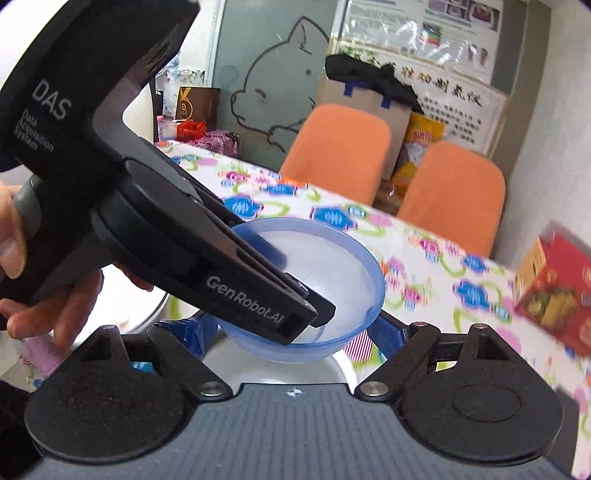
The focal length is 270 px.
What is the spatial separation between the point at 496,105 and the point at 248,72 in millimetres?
1424

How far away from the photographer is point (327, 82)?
1121mm

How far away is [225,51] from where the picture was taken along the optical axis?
1.463 metres

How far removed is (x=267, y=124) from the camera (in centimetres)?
160.2

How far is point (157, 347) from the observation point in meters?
0.070

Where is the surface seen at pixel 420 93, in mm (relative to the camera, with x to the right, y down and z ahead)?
(600, -718, 1101)

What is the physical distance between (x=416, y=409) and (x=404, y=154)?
1.288 meters

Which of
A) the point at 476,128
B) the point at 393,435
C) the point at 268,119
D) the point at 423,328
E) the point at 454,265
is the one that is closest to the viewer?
the point at 393,435

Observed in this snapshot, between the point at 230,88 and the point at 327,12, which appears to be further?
the point at 230,88

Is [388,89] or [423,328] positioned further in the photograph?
[388,89]

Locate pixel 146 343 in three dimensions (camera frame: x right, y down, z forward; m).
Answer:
(-0.049, 0.033, 0.077)

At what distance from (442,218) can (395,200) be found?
0.954 feet

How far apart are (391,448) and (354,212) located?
20.45 inches

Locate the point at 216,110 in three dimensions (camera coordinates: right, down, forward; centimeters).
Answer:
(-53.5, -88.0, 164.4)

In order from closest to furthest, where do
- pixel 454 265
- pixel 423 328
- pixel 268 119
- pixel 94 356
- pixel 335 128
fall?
1. pixel 94 356
2. pixel 423 328
3. pixel 454 265
4. pixel 335 128
5. pixel 268 119

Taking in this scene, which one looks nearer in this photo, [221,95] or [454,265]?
[454,265]

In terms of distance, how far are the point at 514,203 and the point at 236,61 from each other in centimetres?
175.9

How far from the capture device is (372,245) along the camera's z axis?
453mm

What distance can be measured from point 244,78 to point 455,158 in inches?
53.20

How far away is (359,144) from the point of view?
0.898 metres

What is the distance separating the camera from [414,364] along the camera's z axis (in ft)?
0.214

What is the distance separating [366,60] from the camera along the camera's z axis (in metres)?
1.135

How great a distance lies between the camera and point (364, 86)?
1.047 meters
